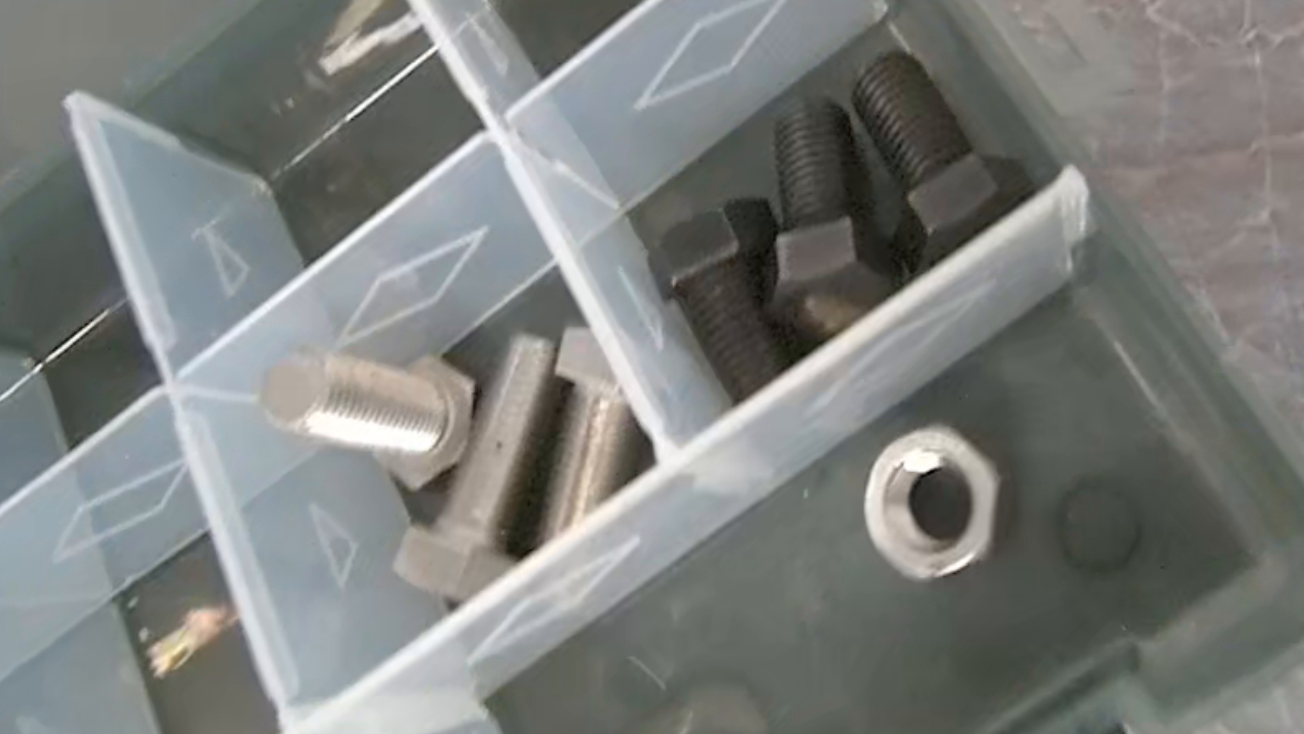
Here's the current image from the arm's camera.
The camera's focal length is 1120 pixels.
How long would a straight line from the silver screw at x=355, y=406 to the silver nut at x=927, y=482 be (centimeters)? No need to be exact. Just the number.
Answer: 11
